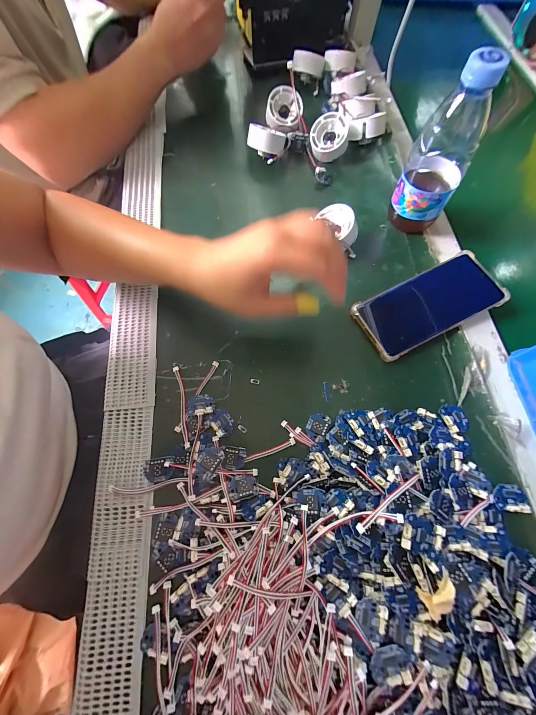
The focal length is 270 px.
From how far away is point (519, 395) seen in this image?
286 mm

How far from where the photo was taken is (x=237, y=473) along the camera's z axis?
266 millimetres

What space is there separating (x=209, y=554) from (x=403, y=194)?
17.26 inches

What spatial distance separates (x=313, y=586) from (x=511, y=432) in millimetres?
237

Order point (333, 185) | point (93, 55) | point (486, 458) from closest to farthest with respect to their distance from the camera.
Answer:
point (486, 458), point (333, 185), point (93, 55)

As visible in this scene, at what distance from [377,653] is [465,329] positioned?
0.315 m

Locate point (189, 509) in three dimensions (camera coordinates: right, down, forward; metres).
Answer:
(-0.075, 0.146, 0.257)

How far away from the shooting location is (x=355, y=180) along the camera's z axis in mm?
409

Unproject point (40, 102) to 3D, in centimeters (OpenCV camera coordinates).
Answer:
(-30.4, -34.1, 36.0)

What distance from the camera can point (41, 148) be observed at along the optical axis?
379 millimetres

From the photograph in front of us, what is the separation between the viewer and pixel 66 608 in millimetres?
302

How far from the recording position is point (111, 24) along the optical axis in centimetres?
70.9

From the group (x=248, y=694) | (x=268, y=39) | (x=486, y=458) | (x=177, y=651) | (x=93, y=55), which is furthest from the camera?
(x=93, y=55)

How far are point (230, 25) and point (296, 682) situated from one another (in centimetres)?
100.2

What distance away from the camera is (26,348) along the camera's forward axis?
209 mm

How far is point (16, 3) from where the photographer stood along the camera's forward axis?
35.7 cm

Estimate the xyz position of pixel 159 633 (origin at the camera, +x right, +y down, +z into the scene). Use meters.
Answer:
(-0.091, 0.233, 0.227)

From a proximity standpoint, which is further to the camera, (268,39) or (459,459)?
(268,39)

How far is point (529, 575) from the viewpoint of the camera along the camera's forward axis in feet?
0.756

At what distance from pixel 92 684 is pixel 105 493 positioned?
0.142 m

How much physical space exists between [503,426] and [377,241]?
26.6cm

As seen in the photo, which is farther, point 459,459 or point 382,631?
point 459,459

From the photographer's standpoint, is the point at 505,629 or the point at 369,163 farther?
the point at 369,163
